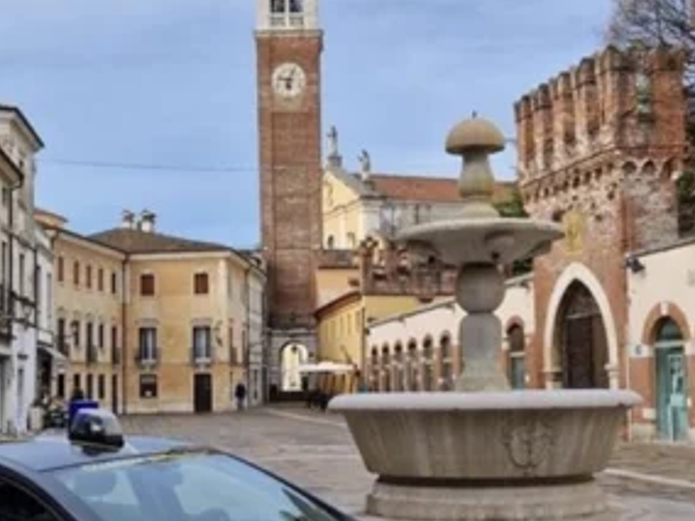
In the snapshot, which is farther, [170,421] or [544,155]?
[170,421]

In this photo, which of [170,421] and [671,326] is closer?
[671,326]

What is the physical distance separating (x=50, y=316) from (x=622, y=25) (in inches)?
1121

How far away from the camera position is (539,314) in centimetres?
3484

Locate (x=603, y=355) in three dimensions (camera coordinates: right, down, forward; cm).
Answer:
(689, 260, 3101)

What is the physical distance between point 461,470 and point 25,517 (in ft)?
17.6

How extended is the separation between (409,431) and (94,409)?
14.5 feet

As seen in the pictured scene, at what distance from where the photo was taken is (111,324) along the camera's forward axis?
67624mm

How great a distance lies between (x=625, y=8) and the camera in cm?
3656

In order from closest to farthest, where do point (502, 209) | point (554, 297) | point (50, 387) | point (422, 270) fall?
point (554, 297), point (502, 209), point (50, 387), point (422, 270)

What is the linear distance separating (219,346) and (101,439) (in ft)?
212

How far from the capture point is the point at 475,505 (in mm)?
9081

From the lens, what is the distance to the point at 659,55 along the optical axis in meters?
30.7

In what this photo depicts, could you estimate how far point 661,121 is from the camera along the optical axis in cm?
3030

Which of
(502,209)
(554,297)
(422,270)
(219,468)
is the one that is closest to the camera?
(219,468)

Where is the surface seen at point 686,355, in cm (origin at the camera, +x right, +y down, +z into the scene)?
(795, 226, 2704)

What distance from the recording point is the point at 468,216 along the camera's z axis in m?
10.9

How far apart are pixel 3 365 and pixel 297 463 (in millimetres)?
20346

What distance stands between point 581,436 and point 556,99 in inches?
1003

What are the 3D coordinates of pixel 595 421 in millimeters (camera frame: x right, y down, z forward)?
(1989, 1301, 9193)

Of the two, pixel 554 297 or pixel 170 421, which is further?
pixel 170 421

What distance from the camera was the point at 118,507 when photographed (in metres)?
4.44

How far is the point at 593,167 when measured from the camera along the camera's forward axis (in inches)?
1221
